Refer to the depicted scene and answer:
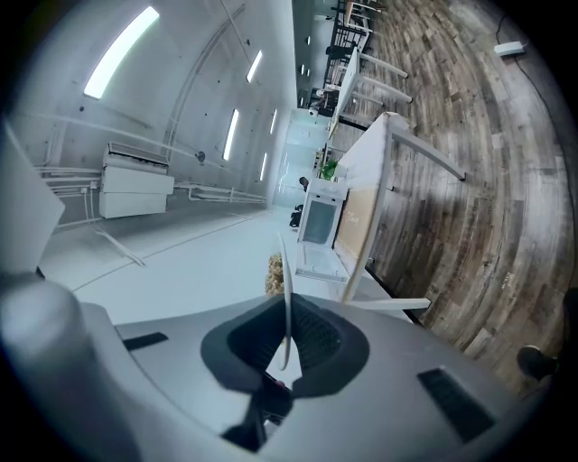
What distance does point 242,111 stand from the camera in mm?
3573

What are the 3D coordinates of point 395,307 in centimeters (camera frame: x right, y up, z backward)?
(63.6, -47.2, -63.1)

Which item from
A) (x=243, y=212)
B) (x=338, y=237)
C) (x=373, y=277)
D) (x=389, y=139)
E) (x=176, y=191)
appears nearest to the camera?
(x=389, y=139)

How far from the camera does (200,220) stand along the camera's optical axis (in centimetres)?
218.2

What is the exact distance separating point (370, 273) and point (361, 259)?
1.18 m

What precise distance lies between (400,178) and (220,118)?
14.011ft

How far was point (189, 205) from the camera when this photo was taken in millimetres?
2650

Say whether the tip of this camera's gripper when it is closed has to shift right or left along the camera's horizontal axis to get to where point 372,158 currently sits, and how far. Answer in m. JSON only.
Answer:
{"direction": "right", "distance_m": 0.407}

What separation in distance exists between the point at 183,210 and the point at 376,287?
3344mm

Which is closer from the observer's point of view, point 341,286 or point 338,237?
point 341,286

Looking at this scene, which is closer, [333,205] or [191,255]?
[333,205]

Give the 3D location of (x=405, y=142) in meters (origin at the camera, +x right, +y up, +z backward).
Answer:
(0.570, 0.427, -0.482)

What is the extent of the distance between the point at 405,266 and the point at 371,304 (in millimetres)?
664

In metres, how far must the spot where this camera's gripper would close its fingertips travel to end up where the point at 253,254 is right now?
1.38

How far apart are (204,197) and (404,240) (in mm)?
2946

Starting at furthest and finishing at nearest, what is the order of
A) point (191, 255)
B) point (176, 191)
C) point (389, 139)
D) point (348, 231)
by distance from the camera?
point (176, 191), point (191, 255), point (348, 231), point (389, 139)

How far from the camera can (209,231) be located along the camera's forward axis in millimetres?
1773

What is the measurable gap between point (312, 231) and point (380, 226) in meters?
1.12

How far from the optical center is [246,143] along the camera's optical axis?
4.59 m

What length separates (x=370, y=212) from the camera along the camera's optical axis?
0.52 m

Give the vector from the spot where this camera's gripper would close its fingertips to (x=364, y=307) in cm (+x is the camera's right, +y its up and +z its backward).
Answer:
(42.9, -38.8, -54.1)

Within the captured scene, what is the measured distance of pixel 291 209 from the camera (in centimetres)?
564.5

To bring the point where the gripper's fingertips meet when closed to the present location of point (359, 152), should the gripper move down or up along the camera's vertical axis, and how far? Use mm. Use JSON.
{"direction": "up", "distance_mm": 522}

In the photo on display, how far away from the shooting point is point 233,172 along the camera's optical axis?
4.44 meters

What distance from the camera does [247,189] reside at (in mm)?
5493

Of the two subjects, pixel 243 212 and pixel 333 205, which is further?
pixel 243 212

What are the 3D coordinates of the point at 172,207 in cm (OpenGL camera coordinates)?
(-217.7, 40.9, -209.3)
